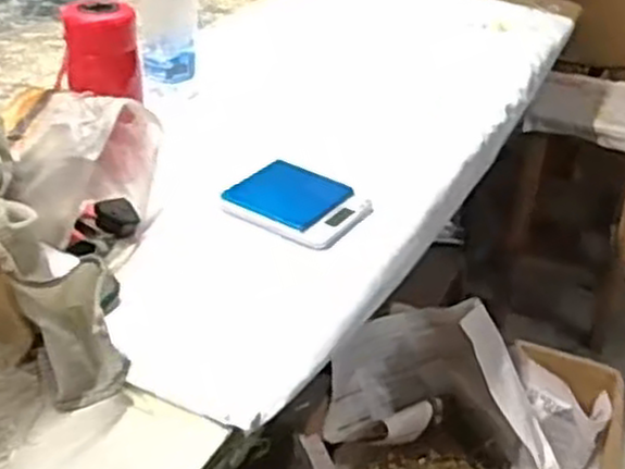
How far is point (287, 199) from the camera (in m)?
0.803
